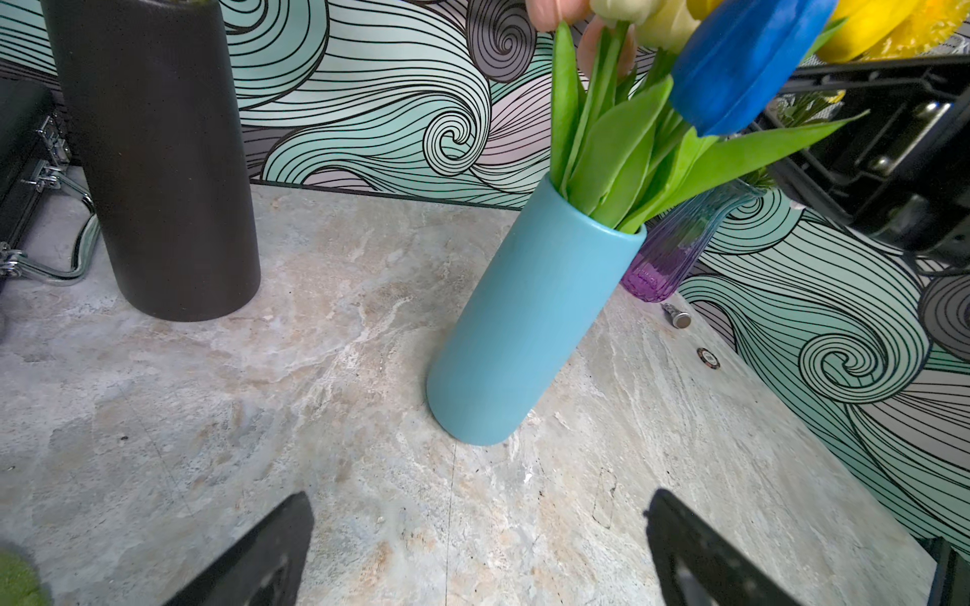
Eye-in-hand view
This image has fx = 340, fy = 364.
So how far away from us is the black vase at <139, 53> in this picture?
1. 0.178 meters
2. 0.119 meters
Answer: 1. 0.178 meters
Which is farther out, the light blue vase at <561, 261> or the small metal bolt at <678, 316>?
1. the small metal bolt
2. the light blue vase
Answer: 1. the small metal bolt
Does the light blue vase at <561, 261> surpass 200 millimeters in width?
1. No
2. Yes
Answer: 1. No
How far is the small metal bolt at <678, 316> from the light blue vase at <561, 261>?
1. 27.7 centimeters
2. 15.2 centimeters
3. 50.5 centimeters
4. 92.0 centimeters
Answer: 3. 50.5 centimeters
